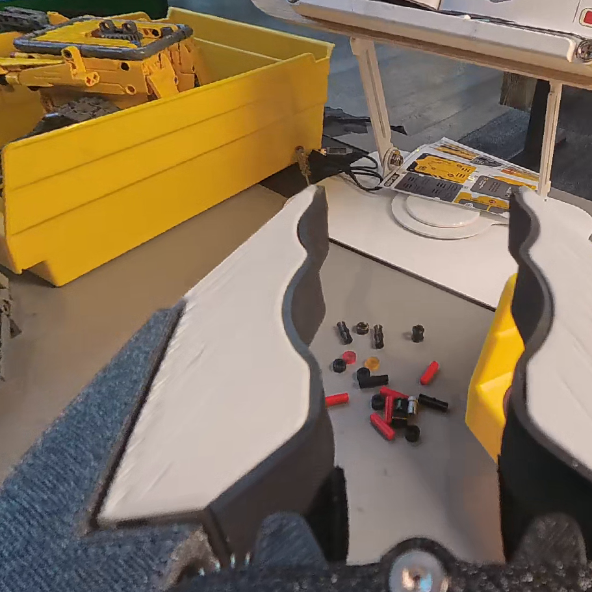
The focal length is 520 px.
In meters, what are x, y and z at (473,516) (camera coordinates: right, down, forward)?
(0.081, 0.096, 0.229)

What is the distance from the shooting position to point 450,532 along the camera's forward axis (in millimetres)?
226

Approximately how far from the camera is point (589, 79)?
24.5 centimetres

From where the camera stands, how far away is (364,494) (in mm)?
245

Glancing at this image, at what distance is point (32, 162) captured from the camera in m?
0.318

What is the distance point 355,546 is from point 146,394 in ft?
0.575

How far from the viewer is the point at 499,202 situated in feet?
1.328

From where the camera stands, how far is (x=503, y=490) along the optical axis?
0.751 feet

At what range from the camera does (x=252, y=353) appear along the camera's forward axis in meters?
0.088

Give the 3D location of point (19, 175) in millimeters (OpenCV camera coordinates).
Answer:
(-139, -67, 318)

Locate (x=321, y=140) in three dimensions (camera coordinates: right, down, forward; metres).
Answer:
(0.030, -0.155, 0.510)

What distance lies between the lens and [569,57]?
23.0 cm

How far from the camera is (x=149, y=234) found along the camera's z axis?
40.9 cm
